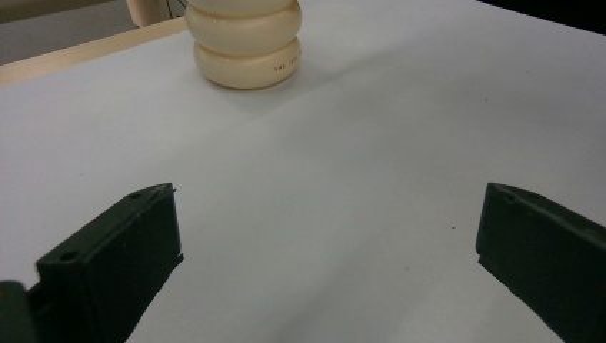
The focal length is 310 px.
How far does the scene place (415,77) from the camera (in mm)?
316

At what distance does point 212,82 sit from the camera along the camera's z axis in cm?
30.2

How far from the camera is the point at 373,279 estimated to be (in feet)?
0.566

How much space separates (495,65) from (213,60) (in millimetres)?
298

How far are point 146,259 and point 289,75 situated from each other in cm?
24.8

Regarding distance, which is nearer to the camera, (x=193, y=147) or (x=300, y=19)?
(x=193, y=147)

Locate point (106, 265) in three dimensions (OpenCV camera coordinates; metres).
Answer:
(-0.039, 0.019, 0.061)

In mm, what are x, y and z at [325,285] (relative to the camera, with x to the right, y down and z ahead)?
(12, 62, 170)

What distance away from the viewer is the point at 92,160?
228 mm

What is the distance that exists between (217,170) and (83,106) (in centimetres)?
15.2

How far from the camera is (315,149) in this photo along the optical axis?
24.2cm

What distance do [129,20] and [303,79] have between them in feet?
6.971

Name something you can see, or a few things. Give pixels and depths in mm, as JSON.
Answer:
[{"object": "ribbed cup", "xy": [243, 43], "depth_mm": 251}]

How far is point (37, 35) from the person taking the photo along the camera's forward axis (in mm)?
1610

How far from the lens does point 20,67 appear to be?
0.356 meters

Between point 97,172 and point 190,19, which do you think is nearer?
point 97,172

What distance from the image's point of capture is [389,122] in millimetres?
267

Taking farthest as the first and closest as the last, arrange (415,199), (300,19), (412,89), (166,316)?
(412,89) → (300,19) → (415,199) → (166,316)
